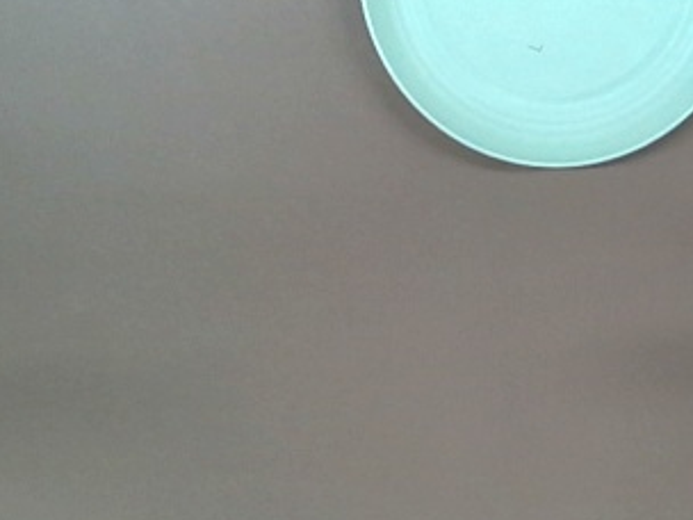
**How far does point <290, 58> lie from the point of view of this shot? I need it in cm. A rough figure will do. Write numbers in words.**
fifty-five centimetres

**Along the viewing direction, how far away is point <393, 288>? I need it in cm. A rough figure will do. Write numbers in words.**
fifty-seven centimetres

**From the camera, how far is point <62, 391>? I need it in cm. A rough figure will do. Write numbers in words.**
sixty-three centimetres

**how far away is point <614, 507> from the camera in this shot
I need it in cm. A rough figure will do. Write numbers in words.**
fifty-eight centimetres

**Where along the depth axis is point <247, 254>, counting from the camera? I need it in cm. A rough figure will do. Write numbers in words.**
fifty-eight centimetres

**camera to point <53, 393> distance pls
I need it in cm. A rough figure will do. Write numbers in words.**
sixty-three centimetres

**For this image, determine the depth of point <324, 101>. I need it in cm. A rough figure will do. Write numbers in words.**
fifty-five centimetres

